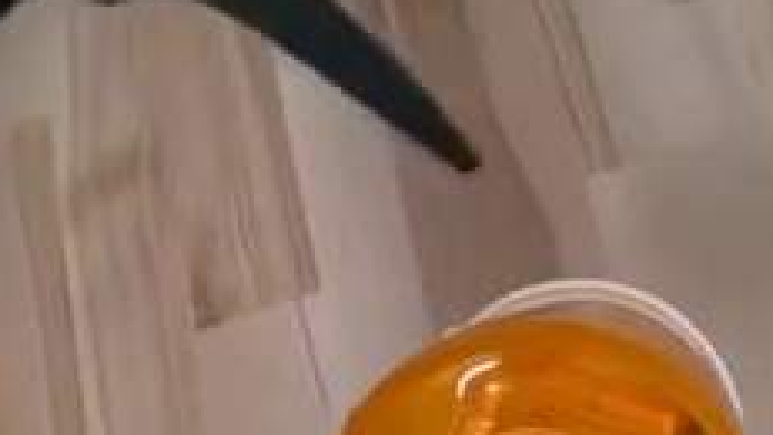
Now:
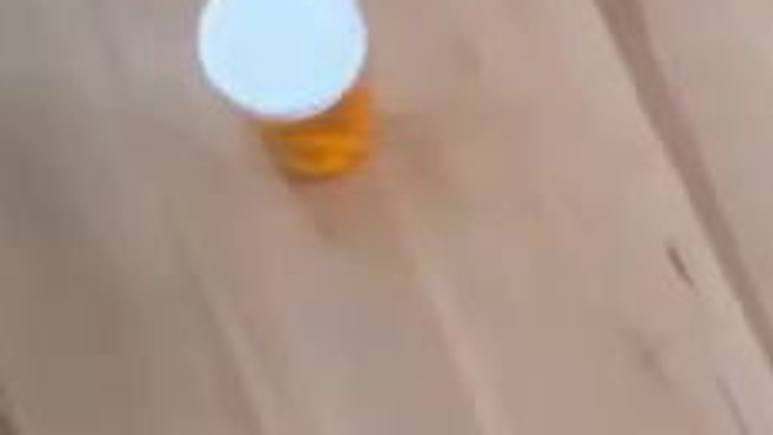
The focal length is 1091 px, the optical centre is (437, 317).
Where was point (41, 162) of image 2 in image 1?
[725, 231]
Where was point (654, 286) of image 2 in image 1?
out of view
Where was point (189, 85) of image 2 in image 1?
out of view
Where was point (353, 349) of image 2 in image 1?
out of view
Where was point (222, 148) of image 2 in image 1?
out of view
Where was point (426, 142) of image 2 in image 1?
out of view
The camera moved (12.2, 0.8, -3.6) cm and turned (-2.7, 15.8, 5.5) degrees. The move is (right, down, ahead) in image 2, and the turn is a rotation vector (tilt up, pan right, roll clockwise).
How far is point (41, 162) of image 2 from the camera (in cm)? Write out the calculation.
Match in image 1: (725, 231)
Lens distortion: small
With the camera's turn undone = (725, 231) rotated by (2.7, -15.8, -5.5) degrees = (407, 170)
Disparity in x = 407 - 41 = 366 px
Pixels from centre = 407 - 437 = -30 px
Depth = (focal length · move right - pixels from centre · move ahead) / disparity = (1091 · 12.2 - (-30) · (-3.6)) / 366 = (13310.2 - 108) / 366 = 13202.2 / 366 = 36.1 cm
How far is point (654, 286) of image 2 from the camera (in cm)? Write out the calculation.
Match in image 1: out of view, so can't triangulate
Estimated depth ≈ 33.9 cm
